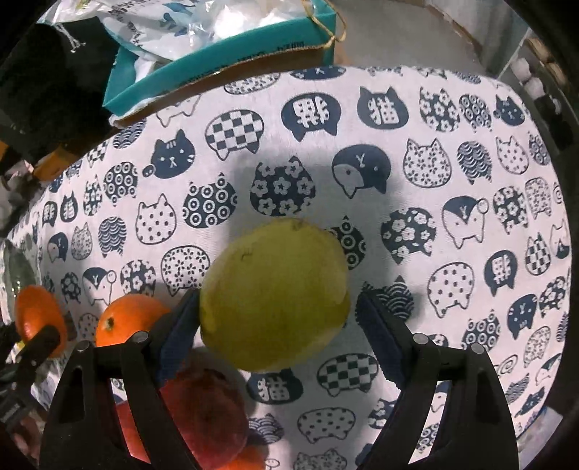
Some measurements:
<question>Is pixel (412, 187) located more distant from the camera compared to pixel (212, 414)? True or false?</question>
<answer>true</answer>
<question>is pixel (310, 420) more distant from the lens than pixel (282, 337)
True or false?</question>
<answer>true</answer>
<question>Checking: how far is pixel (212, 414) from pixel (412, 187) (centimeters)? Roughly is fine.</question>
<answer>19</answer>
<question>From this vantage point, how far off is pixel (294, 392) (centimeters)? Roughly is fine.</question>
<answer>13</answer>
<question>What distance is pixel (171, 137) from the camera at (centimeters)? Roughly is fine.</question>
<answer>14</answer>
<question>What is the distance between the camera and pixel (411, 107) (centimeters)? Roughly is fine.</question>
<answer>12</answer>
<question>What is the Euclidean distance between pixel (310, 420) and pixel (171, 137) (centimeters)? Roughly is fine.</question>
<answer>23</answer>
